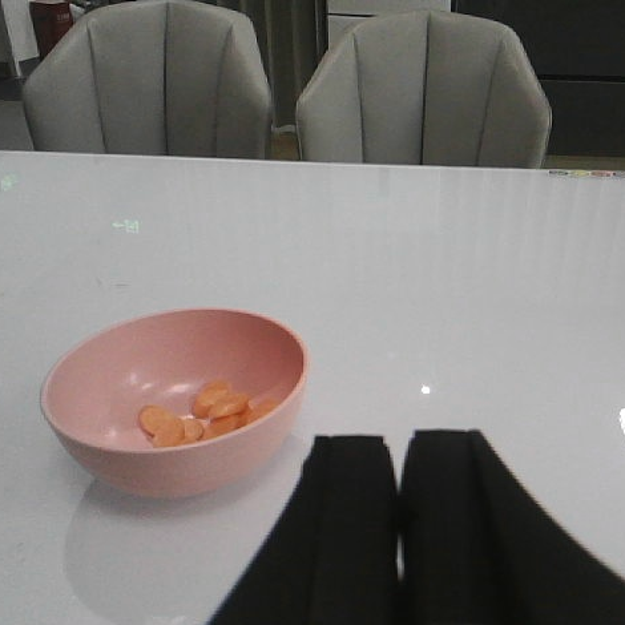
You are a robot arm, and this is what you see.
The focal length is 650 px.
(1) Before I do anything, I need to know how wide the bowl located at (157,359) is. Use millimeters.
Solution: 125
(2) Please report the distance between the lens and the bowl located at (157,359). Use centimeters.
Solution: 40.5
